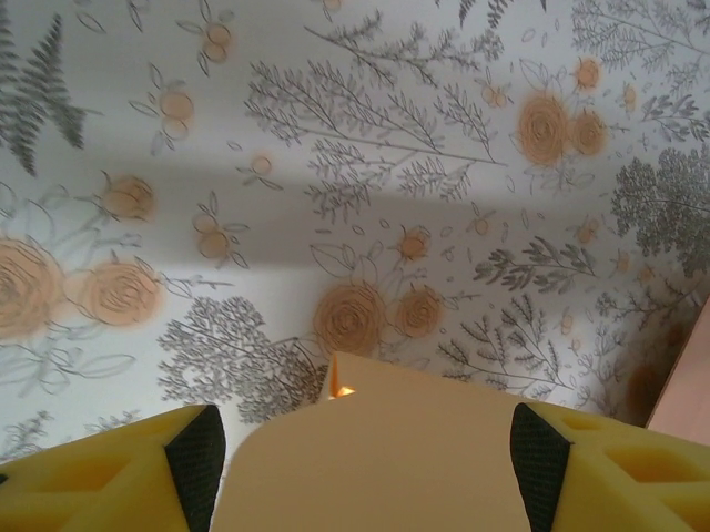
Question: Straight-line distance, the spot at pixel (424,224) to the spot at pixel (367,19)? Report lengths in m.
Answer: About 0.109m

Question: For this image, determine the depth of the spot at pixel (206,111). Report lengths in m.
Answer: About 0.188m

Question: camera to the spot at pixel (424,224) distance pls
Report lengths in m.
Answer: About 0.240m

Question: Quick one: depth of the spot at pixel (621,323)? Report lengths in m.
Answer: About 0.318m

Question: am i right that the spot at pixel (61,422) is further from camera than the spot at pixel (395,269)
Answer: No

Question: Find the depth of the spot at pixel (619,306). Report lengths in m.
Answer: About 0.316m

